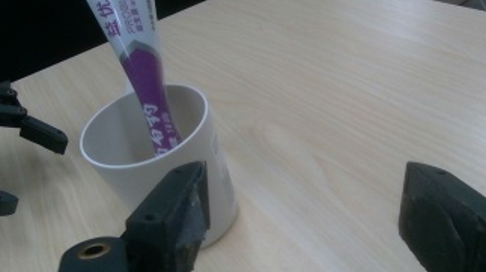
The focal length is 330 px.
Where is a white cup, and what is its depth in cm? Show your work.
Pixel: (116, 149)
Edge pixels: (124, 203), (212, 128)
Apparent size = √((212 − 124)² + (203 − 128)²) = 116 px
Real size ≈ 7.0 cm
Depth = focal length × real size / apparent size = 330 × 7.0 / 116 = 19.9 cm
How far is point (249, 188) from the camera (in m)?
0.273
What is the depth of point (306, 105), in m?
0.340
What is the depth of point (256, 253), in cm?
23.0
